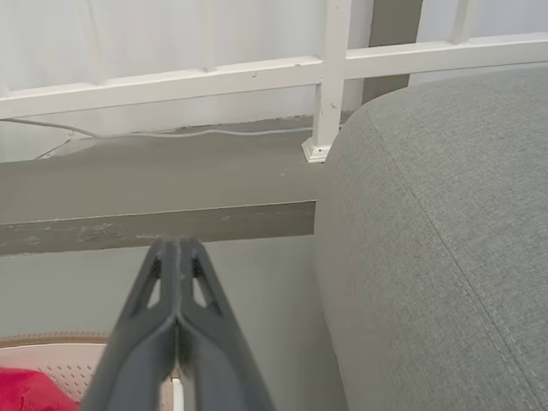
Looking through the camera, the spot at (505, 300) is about 27.3 centimeters away.
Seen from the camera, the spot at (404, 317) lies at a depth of 31.8 centimeters.
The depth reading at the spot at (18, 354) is 44.1 centimeters.
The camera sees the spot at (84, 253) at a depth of 75.4 centimeters.
